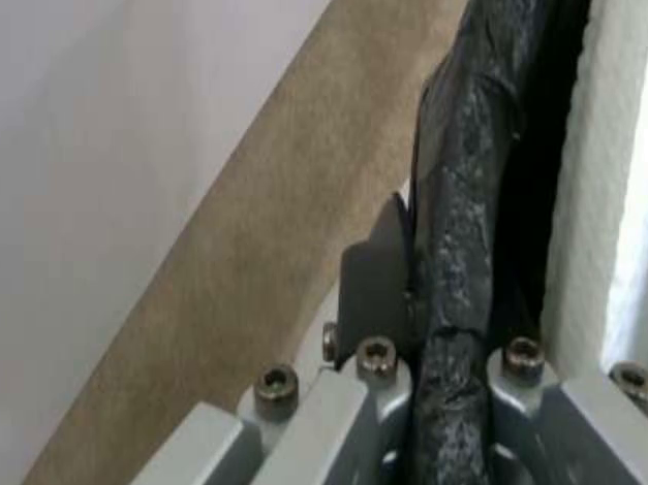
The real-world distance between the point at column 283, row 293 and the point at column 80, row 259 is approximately 8 inches.
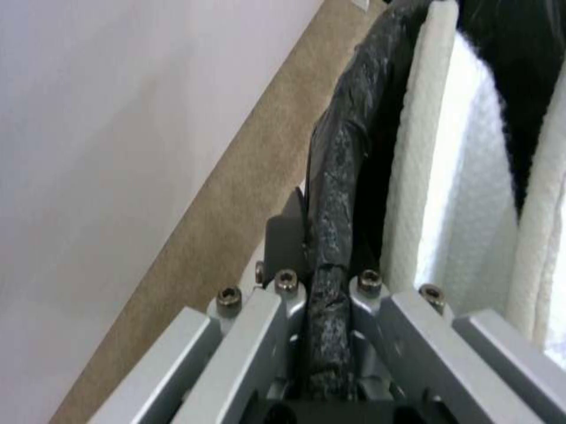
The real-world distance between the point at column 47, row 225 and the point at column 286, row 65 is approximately 24 inches.
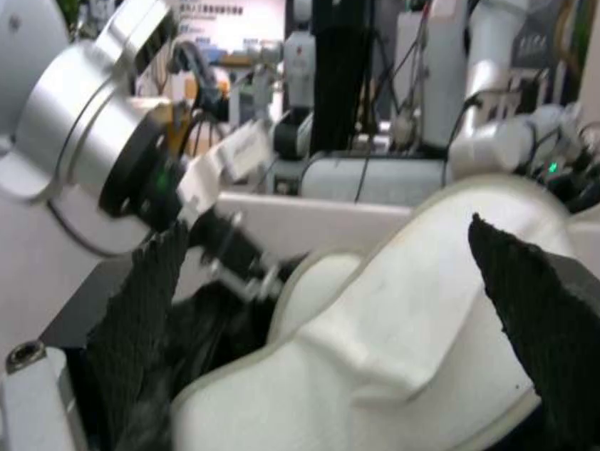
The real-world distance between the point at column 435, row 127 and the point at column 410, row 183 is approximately 6 inches.
